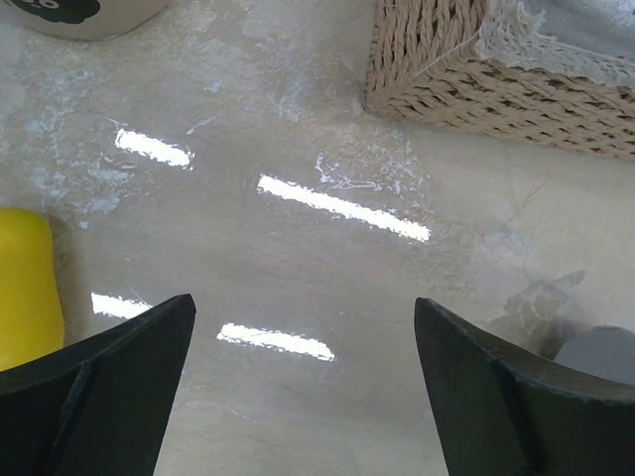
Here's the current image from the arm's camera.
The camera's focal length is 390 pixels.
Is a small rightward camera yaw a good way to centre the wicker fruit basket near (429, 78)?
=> Yes.
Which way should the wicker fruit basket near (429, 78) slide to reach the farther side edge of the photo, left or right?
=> Left.
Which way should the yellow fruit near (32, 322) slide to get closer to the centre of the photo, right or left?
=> Right.
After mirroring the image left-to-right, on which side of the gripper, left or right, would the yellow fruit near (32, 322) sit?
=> Right.
